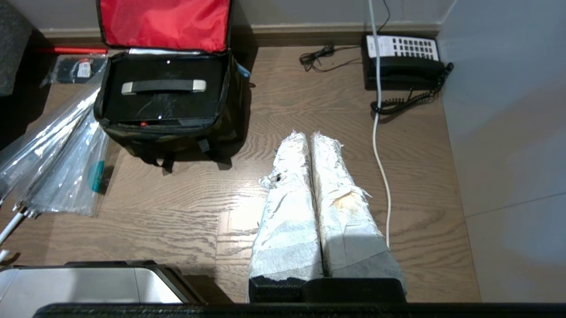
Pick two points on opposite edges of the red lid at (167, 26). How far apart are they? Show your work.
Real span ≈ 31.7 cm
Endpoints: (100, 26), (227, 26)
Apparent span = 227 - 100 = 127 px
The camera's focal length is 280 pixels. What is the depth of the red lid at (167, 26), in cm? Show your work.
Depth = focal length * real span / apparent span = 280 * 31.7 / 127 = 69.9 cm
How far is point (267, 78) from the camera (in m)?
0.86
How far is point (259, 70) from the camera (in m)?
0.88
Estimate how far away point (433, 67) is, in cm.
76.7
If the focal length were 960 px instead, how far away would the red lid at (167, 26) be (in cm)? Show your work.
Depth = focal length * real span / apparent span = 960 * 31.7 / 127 = 239.6 cm
